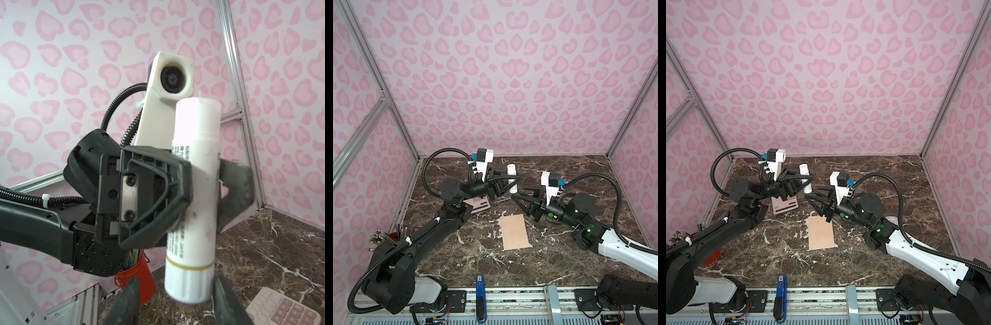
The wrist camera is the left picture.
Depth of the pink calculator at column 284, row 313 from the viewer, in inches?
14.6 inches
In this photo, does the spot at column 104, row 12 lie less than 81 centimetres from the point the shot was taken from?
yes
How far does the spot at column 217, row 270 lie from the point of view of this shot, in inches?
21.9 inches
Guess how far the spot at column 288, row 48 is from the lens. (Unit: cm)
53.7 centimetres
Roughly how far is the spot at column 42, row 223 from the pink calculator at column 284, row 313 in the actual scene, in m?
0.472 metres
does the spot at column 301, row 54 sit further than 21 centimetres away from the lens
yes
